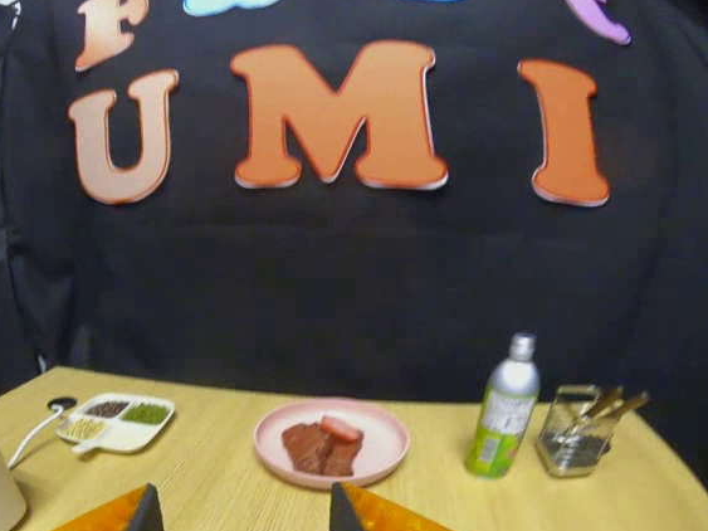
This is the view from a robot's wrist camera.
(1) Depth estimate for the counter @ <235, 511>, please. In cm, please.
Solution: 34.5 centimeters
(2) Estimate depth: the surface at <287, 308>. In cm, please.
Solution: 75.1 centimeters
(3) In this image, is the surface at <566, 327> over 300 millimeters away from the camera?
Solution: yep
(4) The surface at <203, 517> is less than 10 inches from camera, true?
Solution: nope
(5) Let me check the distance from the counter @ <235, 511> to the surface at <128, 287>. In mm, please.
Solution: 654 millimeters
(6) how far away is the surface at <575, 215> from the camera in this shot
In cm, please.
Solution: 65.8 centimeters
